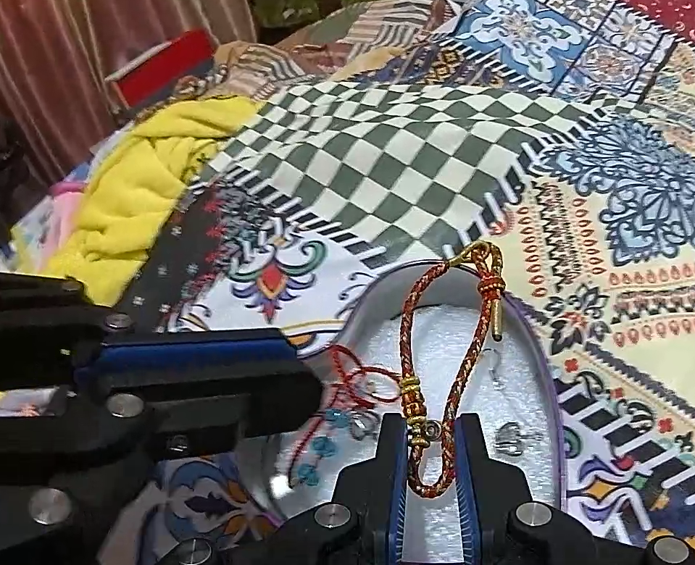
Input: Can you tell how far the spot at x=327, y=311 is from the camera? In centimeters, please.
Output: 18.6
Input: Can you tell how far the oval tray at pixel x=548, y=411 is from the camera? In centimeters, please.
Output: 11.1
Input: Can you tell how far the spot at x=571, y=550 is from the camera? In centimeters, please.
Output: 5.8
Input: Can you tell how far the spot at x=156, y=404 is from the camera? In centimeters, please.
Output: 8.3
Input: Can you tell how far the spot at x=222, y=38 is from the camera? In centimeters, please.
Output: 155.1
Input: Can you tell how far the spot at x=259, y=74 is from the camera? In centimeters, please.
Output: 76.5
